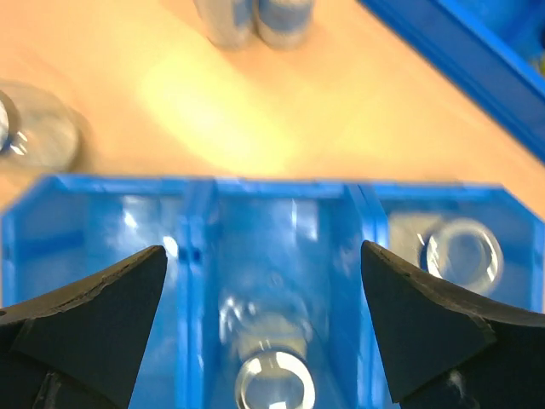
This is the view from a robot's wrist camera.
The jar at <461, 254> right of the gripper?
yes
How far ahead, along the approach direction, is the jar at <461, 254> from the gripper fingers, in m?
~0.074 meters
